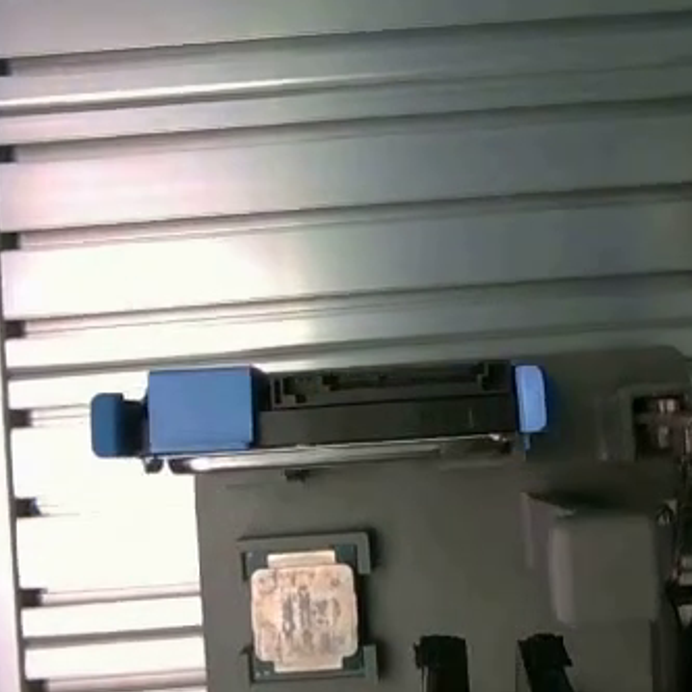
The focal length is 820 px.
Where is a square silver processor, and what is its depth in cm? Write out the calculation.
Pixel: (304, 597)
Opposite edges: (301, 554), (308, 672)
Span in pixels = sqrt((308 - 301)^2 + (672 - 554)^2) = 118 px
Real span ≈ 4.9 cm
Distance = focal length * real span / span in pixels = 820 * 4.9 / 118 = 34.1 cm
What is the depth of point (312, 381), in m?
0.208
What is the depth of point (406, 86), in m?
0.365
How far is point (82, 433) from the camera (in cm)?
35.8
